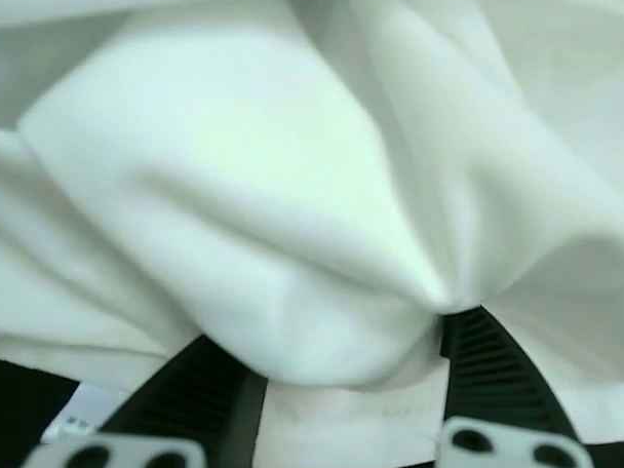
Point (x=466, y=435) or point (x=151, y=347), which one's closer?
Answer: point (x=466, y=435)
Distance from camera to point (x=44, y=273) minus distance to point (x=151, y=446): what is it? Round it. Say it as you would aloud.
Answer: five centimetres
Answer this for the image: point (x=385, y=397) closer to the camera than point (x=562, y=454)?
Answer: no
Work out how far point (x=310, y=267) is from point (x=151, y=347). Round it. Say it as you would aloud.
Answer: five centimetres
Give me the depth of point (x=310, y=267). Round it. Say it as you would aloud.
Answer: thirteen centimetres
